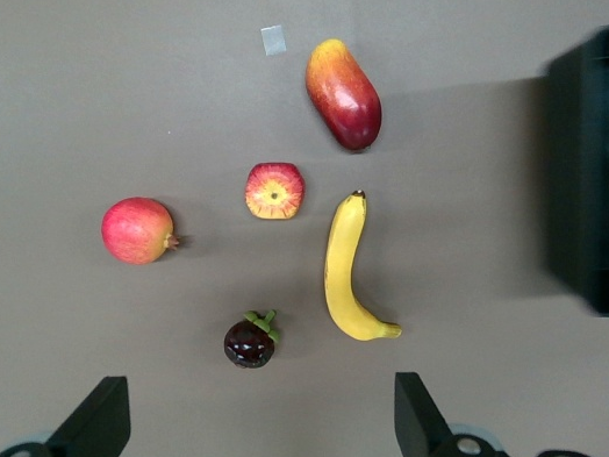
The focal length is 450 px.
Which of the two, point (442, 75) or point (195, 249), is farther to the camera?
point (195, 249)

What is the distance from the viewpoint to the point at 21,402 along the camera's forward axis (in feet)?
2.02

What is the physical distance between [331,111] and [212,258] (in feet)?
0.77

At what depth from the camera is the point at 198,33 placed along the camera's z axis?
1.654 ft

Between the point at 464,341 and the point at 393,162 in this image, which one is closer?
the point at 393,162

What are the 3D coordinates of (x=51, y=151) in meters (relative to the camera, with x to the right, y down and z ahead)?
(-0.309, -0.094, 0.536)

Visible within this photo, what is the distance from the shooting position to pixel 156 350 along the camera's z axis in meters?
0.59

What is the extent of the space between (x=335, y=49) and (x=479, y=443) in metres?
0.44

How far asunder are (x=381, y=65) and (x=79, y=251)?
435 mm

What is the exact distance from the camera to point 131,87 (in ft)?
1.70

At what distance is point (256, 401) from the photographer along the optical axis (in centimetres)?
61.0

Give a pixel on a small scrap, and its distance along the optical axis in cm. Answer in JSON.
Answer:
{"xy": [271, 40], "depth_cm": 50.5}

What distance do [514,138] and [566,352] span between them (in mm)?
285

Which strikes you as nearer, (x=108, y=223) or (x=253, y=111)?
(x=108, y=223)

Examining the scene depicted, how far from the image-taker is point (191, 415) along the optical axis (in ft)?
2.02

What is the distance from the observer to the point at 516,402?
60.3 cm

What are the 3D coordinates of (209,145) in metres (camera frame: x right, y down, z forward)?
(-0.113, -0.099, 0.533)

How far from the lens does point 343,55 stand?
471 millimetres
